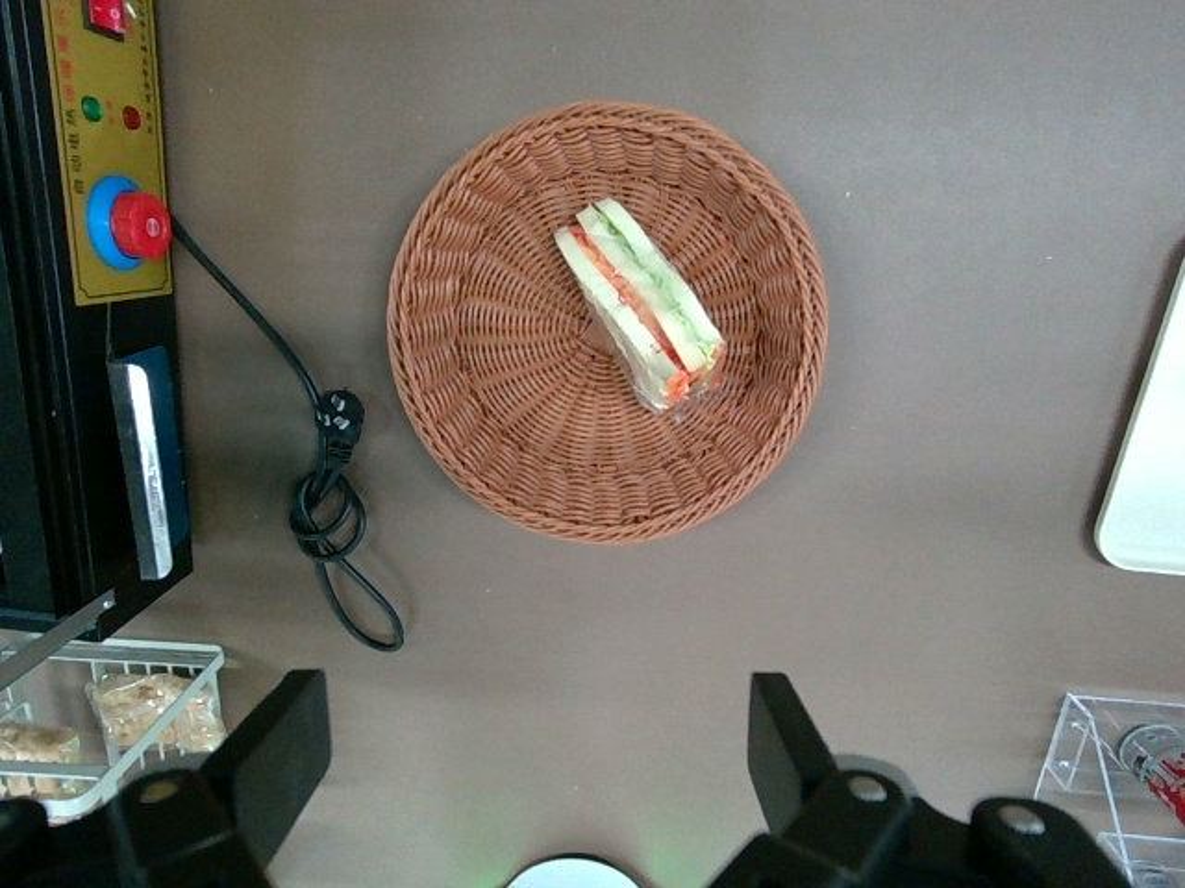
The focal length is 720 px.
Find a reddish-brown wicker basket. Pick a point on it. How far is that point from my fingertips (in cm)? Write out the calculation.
Where the fingertips would meet: at (544, 683), depth ≈ 16.3 cm
Reddish-brown wicker basket: at (521, 402), depth ≈ 53.9 cm
Forward = object depth - fingertip depth = 53.9 - 16.3 = 37.6 cm
Right of the fingertips ≈ -4.5 cm
Down from the fingertips ≈ -9.1 cm
Total distance = √(forward² + right² + down²) = √(37.6² + (-4.5)² + (-9.1)²) = 38.9 cm
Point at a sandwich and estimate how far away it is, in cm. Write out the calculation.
Position in the image: (663, 333)
Edge pixels: (604, 321), (682, 279)
Size in pixels = √((682 - 604)² + (321 - 279)²) = 89 px
Physical size ≈ 5.4 cm
Depth = focal length × physical size / size in pixels = 720 × 5.4 / 89 = 43.7 cm
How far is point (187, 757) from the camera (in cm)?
62.2
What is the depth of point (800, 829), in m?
0.094
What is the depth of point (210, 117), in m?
0.500
